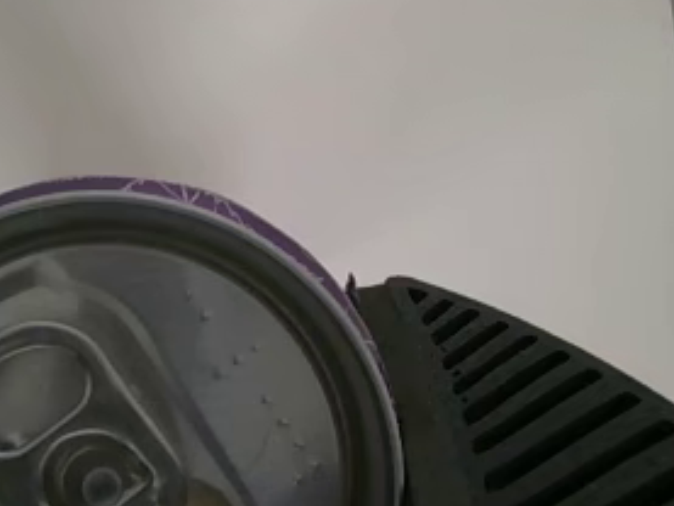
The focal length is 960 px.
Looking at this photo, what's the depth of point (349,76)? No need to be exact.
approx. 0.27 m
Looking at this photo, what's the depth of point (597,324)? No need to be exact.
approx. 0.29 m
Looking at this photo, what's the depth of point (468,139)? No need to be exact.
approx. 0.28 m
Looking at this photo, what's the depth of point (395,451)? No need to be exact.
approx. 0.09 m
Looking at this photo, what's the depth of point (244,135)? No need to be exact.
approx. 0.27 m
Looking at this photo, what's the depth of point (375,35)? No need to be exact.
approx. 0.28 m
